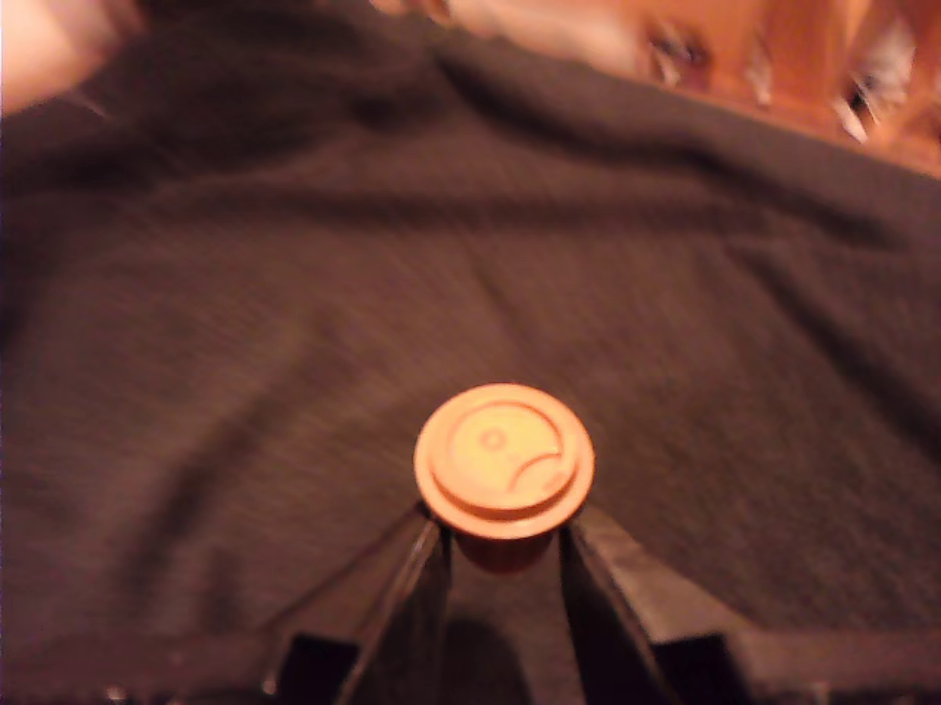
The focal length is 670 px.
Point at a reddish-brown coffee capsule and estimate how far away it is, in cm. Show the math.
Position in the image: (505, 458)
Endpoints: (413, 461), (593, 461)
Apparent size = 593 - 413 = 180 px
Physical size: about 3.0 cm
Depth = focal length * physical size / apparent size = 670 * 3.0 / 180 = 11.2 cm
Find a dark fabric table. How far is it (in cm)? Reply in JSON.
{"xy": [221, 369], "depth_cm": 25.4}
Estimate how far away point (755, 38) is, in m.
0.496
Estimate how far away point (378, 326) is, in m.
0.266
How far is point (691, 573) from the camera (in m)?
0.193
